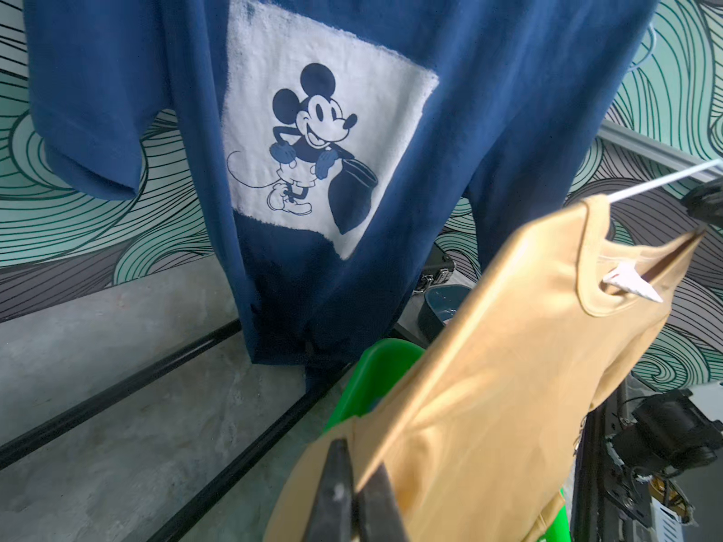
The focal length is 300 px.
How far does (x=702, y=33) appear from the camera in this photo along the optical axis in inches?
22.24

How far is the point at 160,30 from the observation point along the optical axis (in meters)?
0.229

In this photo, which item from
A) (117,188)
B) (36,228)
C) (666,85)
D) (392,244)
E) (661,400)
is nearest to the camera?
(117,188)

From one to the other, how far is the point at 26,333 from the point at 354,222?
44.5 cm

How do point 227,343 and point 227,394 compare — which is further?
point 227,343

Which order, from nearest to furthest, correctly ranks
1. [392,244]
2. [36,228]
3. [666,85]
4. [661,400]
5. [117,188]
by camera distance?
[117,188] < [392,244] < [36,228] < [661,400] < [666,85]

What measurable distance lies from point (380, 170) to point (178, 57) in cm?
18.1

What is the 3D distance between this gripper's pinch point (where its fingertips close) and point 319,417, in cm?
35.3

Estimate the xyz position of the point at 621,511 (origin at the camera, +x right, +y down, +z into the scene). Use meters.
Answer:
(0.389, 0.337, 0.463)

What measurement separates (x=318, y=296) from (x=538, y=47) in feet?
1.026

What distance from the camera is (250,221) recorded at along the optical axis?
1.135 ft

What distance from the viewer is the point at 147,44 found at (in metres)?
0.227

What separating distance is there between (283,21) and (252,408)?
1.314ft

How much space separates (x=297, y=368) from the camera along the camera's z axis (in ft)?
1.535

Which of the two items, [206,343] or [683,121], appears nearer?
[206,343]

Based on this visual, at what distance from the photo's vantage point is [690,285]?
665mm

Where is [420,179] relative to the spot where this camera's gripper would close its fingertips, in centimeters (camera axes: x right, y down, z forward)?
(6.1, -13.5, 20.6)

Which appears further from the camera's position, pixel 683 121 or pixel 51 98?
pixel 683 121

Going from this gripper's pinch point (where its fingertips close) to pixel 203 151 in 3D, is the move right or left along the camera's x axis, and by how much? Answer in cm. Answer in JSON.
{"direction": "left", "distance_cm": 13.8}

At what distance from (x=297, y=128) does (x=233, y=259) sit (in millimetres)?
148

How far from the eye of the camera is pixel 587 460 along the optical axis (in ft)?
1.693

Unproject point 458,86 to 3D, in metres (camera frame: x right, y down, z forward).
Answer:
(0.080, -0.143, 0.258)

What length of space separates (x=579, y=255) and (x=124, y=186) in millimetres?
327

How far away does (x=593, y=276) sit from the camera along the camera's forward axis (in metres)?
0.163

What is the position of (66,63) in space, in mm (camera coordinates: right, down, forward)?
(-198, -130, 199)

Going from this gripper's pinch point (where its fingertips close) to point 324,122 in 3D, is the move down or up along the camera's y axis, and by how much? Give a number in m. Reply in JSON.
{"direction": "up", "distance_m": 0.179}

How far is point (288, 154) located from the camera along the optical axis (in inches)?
11.70
